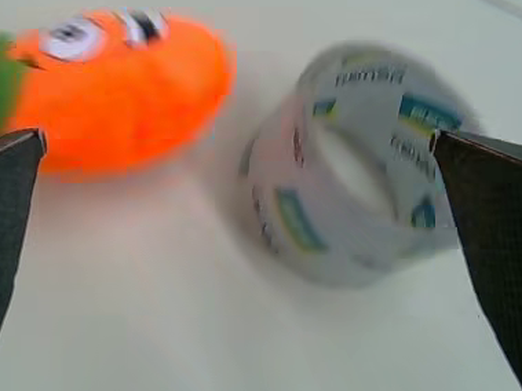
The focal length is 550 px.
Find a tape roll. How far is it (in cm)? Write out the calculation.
Pixel: (375, 95)
Edges: (292, 266), (441, 80)
Size in pixels = sqrt((441 - 292)^2 + (266 - 80)^2) = 238 px
True size: about 9.2 cm
Depth = focal length * true size / size in pixels = 550 * 9.2 / 238 = 21.3 cm
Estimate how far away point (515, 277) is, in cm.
7.6
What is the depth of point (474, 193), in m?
0.089
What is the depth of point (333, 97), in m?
0.224
